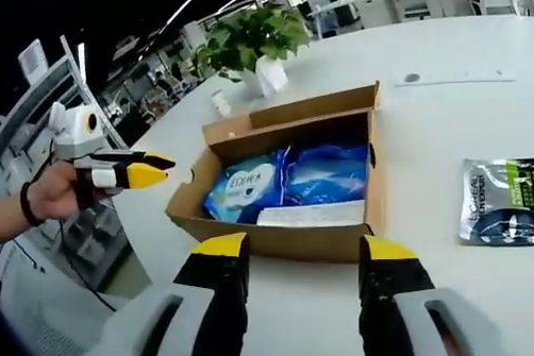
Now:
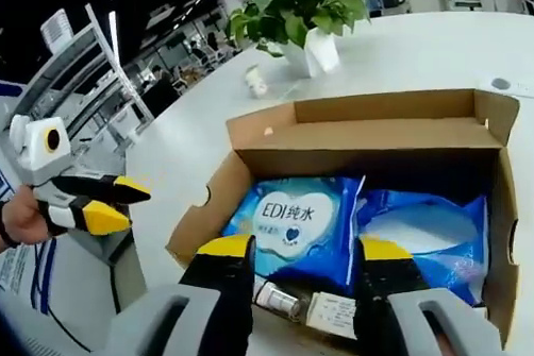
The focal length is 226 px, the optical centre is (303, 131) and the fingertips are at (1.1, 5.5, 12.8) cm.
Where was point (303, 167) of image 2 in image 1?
[254, 150]
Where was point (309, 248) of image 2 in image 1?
[260, 195]
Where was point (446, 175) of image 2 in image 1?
[340, 136]
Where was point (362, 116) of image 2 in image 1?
[298, 117]
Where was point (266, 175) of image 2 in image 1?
[231, 162]
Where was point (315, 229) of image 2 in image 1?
[263, 184]
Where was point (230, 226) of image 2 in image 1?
[208, 198]
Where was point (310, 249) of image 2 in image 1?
[260, 195]
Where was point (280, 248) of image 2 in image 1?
[242, 201]
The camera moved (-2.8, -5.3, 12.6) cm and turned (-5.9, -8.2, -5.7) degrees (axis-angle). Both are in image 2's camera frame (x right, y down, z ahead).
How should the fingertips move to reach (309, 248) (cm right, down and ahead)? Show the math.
Same point in image 1: (260, 195)
Lens distortion: too large to triangulate
Depth ≈ 18.1 cm
Right of the camera ≈ 0.5 cm
Down from the camera ≈ 10.3 cm
Offset = (right, down, depth) − fingertips = (0.5, 10.3, 18.1) − (1.1, 5.5, 12.8) = (-0.6, 4.8, 5.3) cm
Between the fingers? no
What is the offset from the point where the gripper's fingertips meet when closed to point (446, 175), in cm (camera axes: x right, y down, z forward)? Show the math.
Same point in image 1: (340, 136)
Lens distortion: too large to triangulate
Depth ≈ 15.8 cm
Right of the camera ≈ 11.8 cm
Down from the camera ≈ 3.7 cm
Offset = (right, down, depth) − fingertips = (11.8, 3.7, 15.8) − (1.1, 5.5, 12.8) = (10.7, -1.8, 3.0) cm
Between the fingers? no
